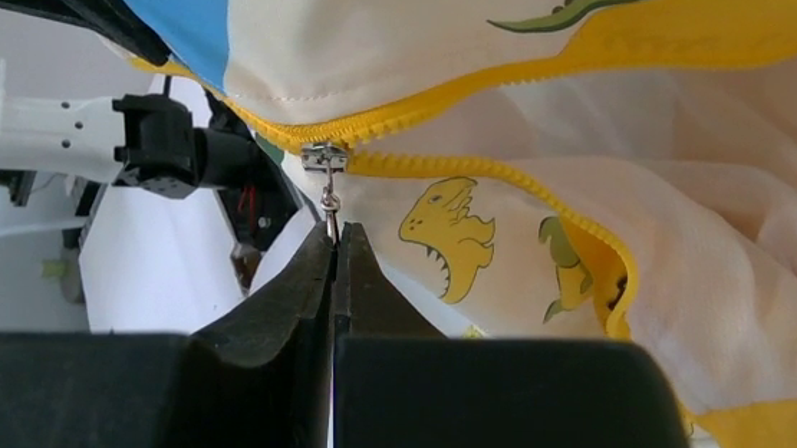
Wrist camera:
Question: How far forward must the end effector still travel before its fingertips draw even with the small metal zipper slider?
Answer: About 0.5 cm.

